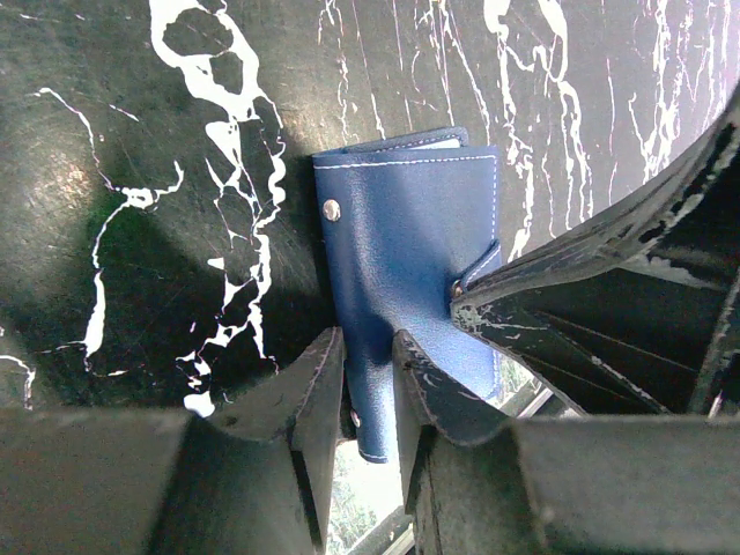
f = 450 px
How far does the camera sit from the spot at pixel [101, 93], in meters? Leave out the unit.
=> 0.100
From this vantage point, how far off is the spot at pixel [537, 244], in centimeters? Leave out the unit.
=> 22.9
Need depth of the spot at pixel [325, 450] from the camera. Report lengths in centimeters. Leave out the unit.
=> 10.2
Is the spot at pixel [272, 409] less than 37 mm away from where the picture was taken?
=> no
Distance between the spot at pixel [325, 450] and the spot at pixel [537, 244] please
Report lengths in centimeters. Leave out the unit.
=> 16.8
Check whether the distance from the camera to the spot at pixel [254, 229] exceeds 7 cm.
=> yes
